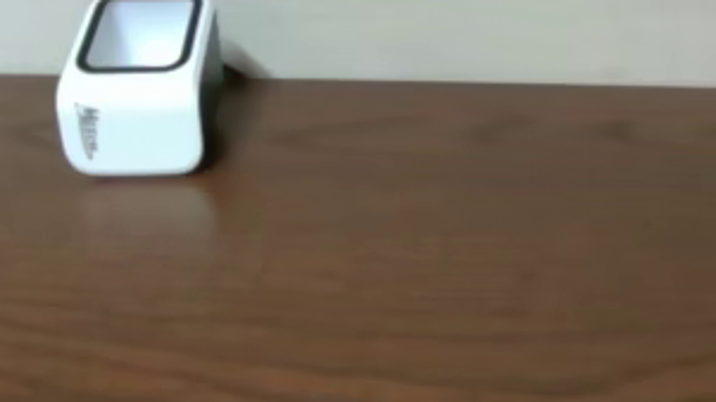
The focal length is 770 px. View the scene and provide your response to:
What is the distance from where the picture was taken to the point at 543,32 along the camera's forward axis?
568 millimetres

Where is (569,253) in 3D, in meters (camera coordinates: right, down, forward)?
(0.112, 0.028, 0.402)

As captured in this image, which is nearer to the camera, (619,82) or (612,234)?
(612,234)

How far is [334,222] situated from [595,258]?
14.5cm

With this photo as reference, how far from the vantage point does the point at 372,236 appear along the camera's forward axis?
426mm

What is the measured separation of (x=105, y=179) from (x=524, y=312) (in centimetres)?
28.0

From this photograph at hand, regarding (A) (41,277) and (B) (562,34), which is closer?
(A) (41,277)

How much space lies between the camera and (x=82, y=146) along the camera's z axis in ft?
1.580

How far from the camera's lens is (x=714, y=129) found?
51.2 centimetres

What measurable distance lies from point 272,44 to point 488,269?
0.973 ft

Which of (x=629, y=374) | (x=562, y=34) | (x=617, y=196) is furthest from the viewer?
(x=562, y=34)

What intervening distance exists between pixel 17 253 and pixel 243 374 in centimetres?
16.9

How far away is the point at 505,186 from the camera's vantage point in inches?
18.21

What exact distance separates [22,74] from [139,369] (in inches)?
15.64

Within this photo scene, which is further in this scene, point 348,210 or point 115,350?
point 348,210

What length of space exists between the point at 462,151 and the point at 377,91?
11.2cm

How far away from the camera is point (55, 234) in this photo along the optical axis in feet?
1.462

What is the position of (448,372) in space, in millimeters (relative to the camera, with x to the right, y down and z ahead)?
(40, 74, 334)

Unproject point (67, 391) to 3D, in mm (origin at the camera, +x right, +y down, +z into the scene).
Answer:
(-124, 82, 340)

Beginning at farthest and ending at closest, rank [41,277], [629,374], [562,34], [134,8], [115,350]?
[562,34] → [134,8] → [41,277] → [115,350] → [629,374]

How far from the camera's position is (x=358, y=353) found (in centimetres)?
34.8

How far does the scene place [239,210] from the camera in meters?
0.455

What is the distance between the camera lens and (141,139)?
478 mm
